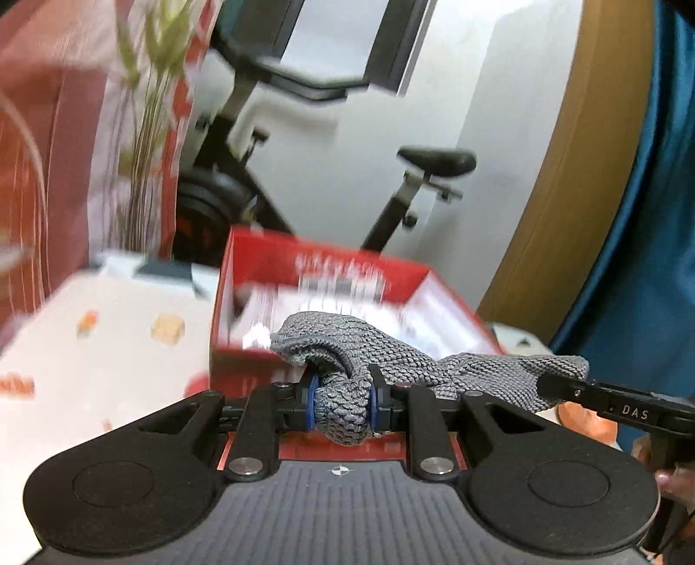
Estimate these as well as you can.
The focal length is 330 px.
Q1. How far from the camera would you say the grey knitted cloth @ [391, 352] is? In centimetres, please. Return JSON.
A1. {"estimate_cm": 14.8}

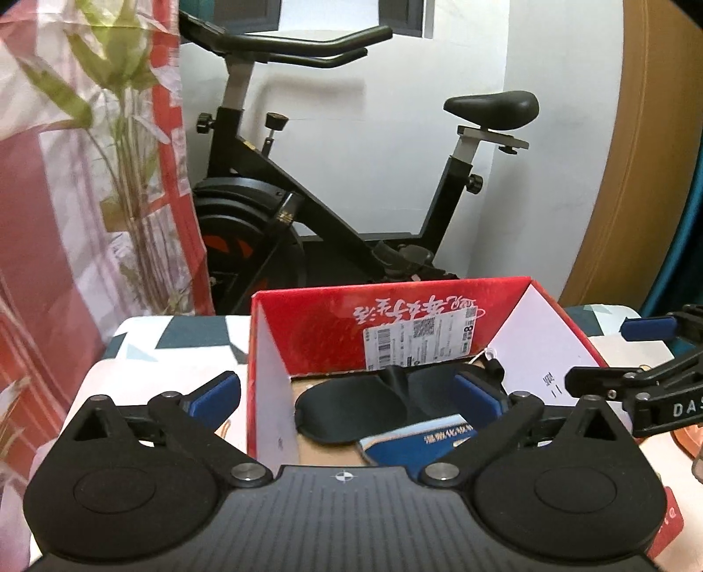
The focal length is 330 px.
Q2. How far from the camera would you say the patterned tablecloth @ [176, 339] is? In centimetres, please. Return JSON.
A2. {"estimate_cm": 40.4}

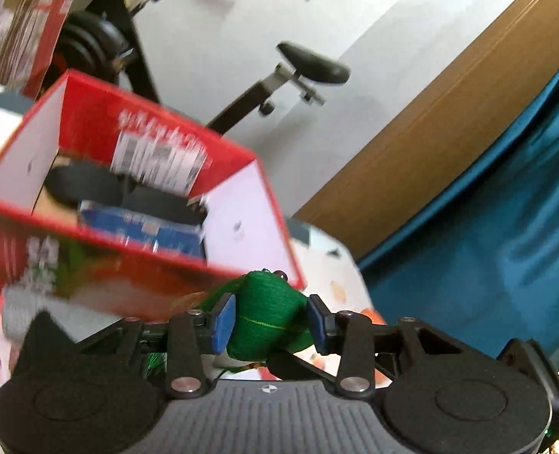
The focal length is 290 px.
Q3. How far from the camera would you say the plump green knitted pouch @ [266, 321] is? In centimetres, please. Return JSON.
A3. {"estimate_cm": 13.6}

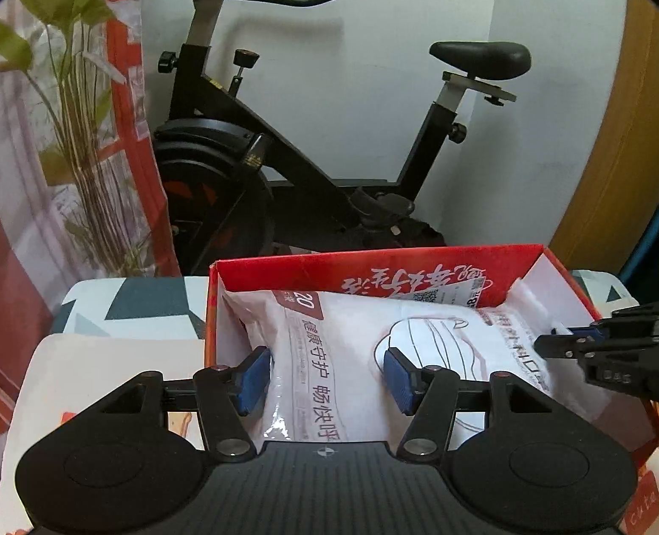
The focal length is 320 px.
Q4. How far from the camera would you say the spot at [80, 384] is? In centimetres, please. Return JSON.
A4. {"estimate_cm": 23.0}

